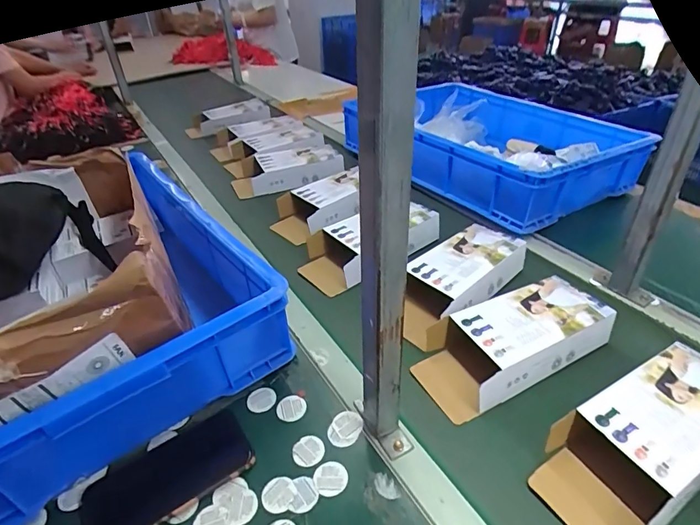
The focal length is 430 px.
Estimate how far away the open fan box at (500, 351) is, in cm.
55.1
